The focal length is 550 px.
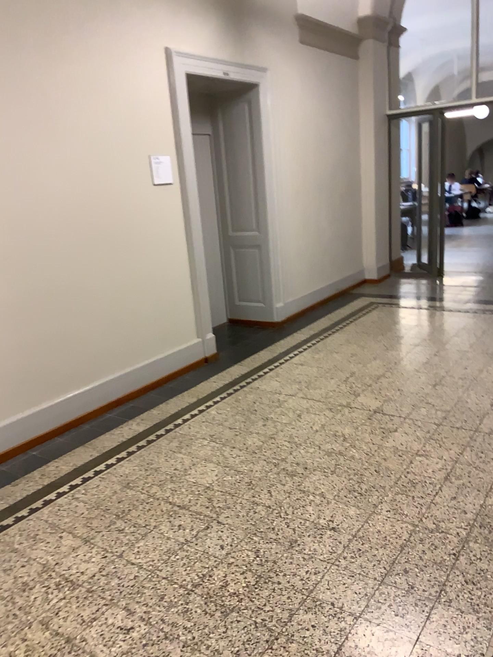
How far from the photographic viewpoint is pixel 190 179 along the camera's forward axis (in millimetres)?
4445

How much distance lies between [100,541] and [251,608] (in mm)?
804

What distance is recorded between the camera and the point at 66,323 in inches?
142

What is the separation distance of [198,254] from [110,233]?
945mm

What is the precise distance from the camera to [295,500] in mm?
2635

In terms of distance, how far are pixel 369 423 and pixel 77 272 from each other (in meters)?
2.13

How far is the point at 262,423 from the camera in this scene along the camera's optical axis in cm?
349

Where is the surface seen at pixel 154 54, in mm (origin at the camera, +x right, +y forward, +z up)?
(-673, 4043, 1973)

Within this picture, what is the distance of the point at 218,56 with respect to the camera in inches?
183

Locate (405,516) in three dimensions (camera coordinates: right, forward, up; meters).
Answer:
(0.71, 2.44, -0.87)

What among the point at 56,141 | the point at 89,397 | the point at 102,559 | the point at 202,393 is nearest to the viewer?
the point at 102,559

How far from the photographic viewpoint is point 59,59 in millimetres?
3398

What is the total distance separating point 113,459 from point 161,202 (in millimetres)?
2030

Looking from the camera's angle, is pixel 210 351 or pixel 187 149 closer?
pixel 187 149

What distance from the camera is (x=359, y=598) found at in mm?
1990

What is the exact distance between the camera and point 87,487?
9.45 feet

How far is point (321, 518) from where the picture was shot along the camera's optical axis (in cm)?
247

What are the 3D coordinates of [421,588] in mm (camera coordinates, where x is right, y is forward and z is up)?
(647, 2020, -982)

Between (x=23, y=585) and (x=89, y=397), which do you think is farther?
(x=89, y=397)

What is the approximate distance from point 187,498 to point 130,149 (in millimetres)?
2496

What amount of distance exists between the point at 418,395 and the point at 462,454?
85 cm

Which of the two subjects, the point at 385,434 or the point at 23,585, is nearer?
the point at 23,585

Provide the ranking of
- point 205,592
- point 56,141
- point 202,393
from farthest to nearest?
1. point 202,393
2. point 56,141
3. point 205,592
